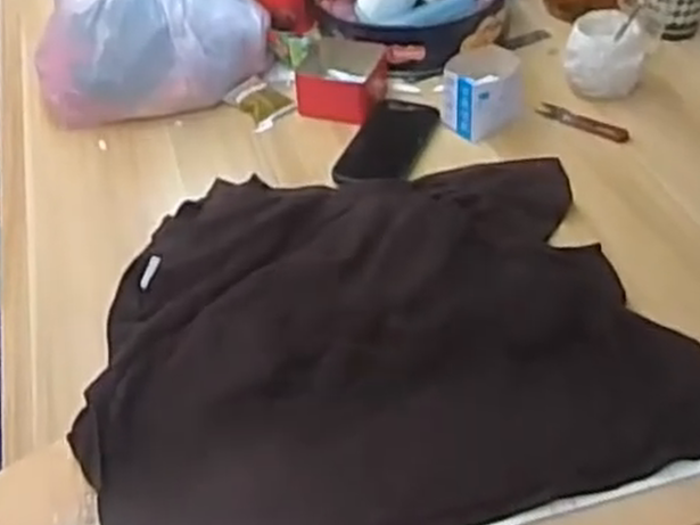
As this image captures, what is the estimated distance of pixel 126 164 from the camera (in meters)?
1.051

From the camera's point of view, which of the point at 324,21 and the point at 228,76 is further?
the point at 324,21

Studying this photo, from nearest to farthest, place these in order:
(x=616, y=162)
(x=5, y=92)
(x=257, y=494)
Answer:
(x=257, y=494), (x=616, y=162), (x=5, y=92)

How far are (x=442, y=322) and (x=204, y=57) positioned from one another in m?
0.501

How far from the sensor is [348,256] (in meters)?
0.819

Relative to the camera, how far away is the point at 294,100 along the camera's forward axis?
1111 millimetres

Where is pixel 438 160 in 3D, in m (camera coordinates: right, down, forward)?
(0.102, -0.117, 1.019)

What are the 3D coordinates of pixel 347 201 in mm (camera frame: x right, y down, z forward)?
(-2, -59, 861)

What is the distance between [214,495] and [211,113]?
1.826ft

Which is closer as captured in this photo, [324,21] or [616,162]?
[616,162]

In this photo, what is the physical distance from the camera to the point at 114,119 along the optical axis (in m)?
1.081

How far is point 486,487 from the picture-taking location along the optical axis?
2.290 feet

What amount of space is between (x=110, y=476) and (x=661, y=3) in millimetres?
938

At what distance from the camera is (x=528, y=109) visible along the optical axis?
109.8 centimetres

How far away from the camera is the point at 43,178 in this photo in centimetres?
103.9

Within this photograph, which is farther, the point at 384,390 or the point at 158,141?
the point at 158,141

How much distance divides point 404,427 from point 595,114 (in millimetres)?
528

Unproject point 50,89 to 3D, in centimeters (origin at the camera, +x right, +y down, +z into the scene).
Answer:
(-37.8, -21.8, 111.1)

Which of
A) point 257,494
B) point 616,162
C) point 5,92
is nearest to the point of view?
point 257,494

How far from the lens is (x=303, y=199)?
0.883m

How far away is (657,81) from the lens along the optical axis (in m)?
1.095

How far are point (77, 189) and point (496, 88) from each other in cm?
49.9

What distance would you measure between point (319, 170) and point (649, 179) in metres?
0.371
